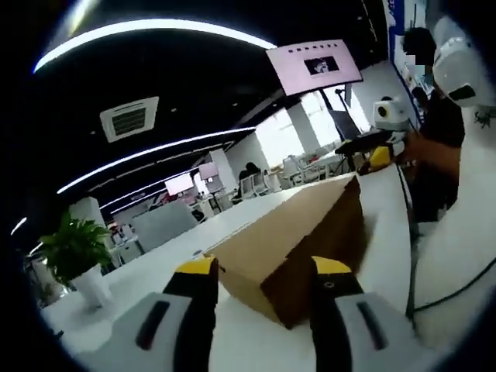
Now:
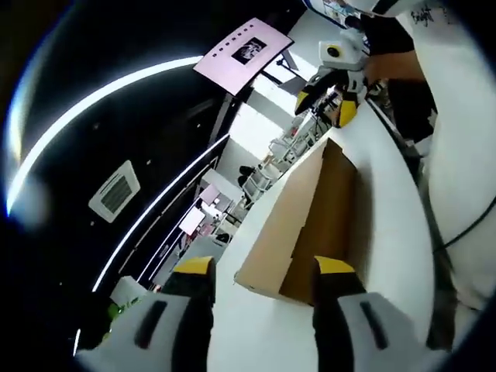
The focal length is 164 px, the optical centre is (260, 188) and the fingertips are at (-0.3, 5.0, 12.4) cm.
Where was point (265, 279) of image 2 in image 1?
[249, 266]
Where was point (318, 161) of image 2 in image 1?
[337, 190]
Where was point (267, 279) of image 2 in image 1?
[251, 267]
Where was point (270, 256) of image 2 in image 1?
[257, 250]
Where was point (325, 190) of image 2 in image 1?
[331, 220]
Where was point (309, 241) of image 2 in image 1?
[306, 251]
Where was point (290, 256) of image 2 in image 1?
[285, 256]
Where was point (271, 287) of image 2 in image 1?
[252, 277]
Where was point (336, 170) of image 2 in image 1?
[346, 210]
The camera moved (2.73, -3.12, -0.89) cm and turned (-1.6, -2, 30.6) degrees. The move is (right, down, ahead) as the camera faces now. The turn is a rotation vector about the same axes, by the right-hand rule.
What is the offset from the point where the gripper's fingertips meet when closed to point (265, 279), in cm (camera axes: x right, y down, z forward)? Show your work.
In image 1: (249, 266)
Lens distortion: too large to triangulate
Depth ≈ 17.1 cm
Right of the camera ≈ 0.6 cm
Down from the camera ≈ 10.7 cm
From the fingertips = (right, down, depth) - fingertips = (0.6, 10.7, 17.1) - (-0.3, 5.0, 12.4) = (0.9, 5.7, 4.7) cm
Between the fingers? no
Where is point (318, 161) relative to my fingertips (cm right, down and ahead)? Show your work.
In image 1: (337, 190)
Lens distortion: too large to triangulate
Depth ≈ 28.1 cm
Right of the camera ≈ 10.5 cm
Down from the camera ≈ -4.8 cm
From the fingertips = (right, down, depth) - fingertips = (10.5, -4.8, 28.1) - (-0.3, 5.0, 12.4) = (10.8, -9.8, 15.7) cm
Between the fingers? no
